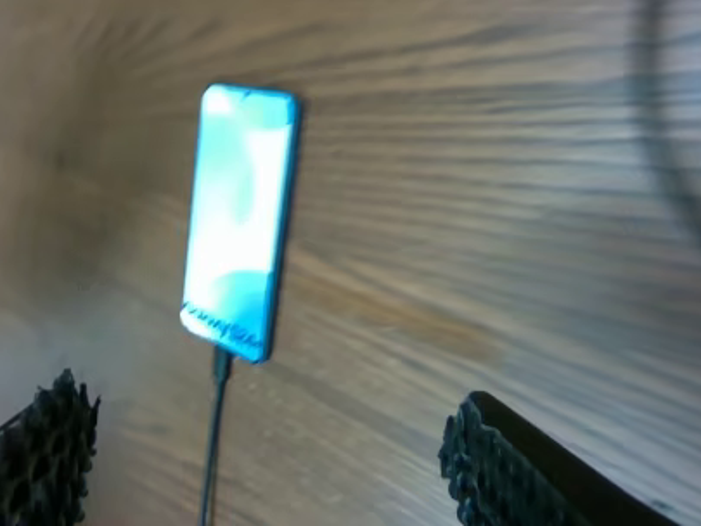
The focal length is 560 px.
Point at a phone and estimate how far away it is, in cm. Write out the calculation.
Pixel: (246, 113)
Endpoints: (222, 346), (252, 88)
Span in the image = √((252 − 222)² + (346 − 88)²) = 260 px
True span ≈ 15.7 cm
Distance = focal length × true span ÷ span in the image = 560 × 15.7 ÷ 260 = 33.8 cm
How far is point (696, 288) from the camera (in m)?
0.199
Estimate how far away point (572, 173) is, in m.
0.222
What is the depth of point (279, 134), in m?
0.307
